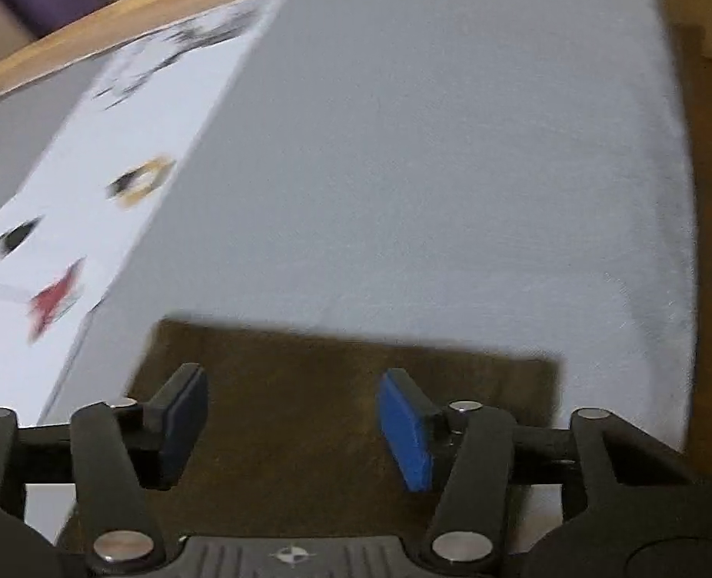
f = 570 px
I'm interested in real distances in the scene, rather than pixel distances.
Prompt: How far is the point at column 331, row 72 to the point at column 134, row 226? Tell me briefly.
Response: About 20.4 cm, straight-line.

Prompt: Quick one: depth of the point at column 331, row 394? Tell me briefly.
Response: 27.4 cm from the camera.

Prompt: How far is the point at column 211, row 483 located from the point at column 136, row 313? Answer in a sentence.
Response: It comes to 15.4 cm.

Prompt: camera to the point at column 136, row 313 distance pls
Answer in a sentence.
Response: The depth is 37.5 cm.

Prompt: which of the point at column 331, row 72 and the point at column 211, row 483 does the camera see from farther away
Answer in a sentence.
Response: The farther one is the point at column 331, row 72.

